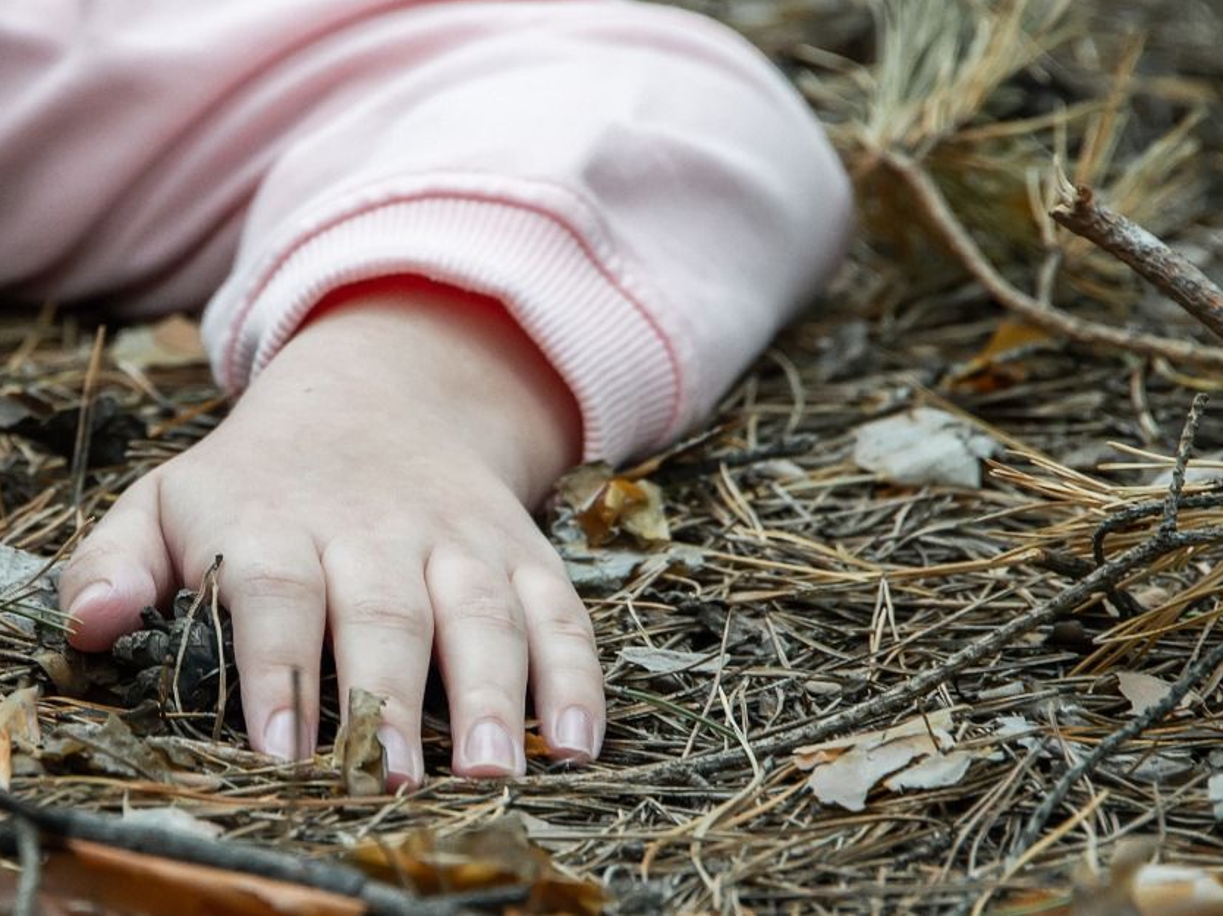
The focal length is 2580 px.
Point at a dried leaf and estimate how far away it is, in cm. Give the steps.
Location: (877, 739)
Endpoints: (797, 756), (1018, 717)
Size in the image = sqrt((1018 - 797)^2 + (756 - 717)^2) = 224 px
Real size ≈ 3.8 cm
Distance = focal length * real size / size in the image = 2580 * 3.8 / 224 = 43.8 cm
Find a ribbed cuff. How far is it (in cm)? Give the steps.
Location: (500, 267)
Endpoints: (279, 245), (669, 340)
Size in the image = sqrt((669 - 279)^2 + (340 - 245)^2) = 401 px
Real size ≈ 8.3 cm
Distance = focal length * real size / size in the image = 2580 * 8.3 / 401 = 53.4 cm
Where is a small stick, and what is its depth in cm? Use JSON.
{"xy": [1024, 302], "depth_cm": 57.3}
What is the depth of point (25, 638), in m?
0.451
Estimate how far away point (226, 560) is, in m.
0.453
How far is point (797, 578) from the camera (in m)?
0.484
